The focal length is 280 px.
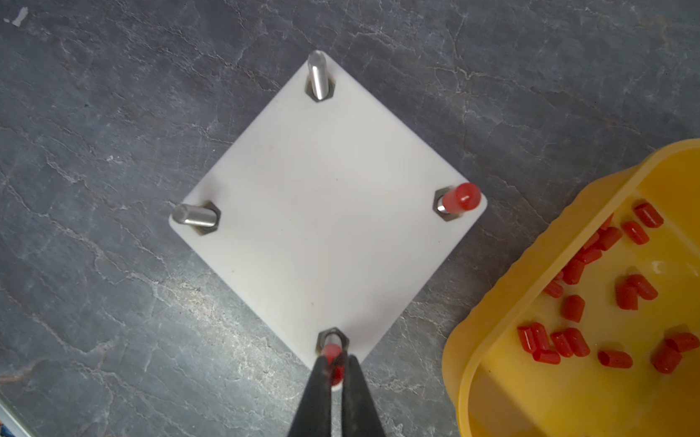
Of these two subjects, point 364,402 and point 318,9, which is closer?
point 364,402

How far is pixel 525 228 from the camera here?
0.24 metres

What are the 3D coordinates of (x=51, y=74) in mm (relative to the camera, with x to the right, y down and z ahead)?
(-273, -123, 238)

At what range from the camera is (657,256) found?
0.800 feet

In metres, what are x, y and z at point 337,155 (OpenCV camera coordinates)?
(-0.006, -0.028, 0.132)

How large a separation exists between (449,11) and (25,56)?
39.0 centimetres

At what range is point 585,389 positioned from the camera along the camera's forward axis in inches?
9.21

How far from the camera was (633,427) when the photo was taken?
0.759 feet

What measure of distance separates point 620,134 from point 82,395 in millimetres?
496

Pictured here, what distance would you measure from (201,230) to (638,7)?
39.9 cm

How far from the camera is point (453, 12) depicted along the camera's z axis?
25.8 cm

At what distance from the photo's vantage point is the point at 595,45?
26.0cm

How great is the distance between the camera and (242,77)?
0.24 meters

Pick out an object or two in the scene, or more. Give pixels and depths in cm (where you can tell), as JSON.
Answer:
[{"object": "yellow tray", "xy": [464, 361], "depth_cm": 17.5}, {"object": "white box", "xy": [320, 214], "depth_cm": 13.0}, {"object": "red screw protection sleeve", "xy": [331, 350]}]

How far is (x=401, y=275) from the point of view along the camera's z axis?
0.13 metres

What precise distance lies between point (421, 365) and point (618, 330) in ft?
0.52

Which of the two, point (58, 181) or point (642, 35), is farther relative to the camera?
point (642, 35)

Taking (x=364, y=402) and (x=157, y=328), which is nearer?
(x=364, y=402)
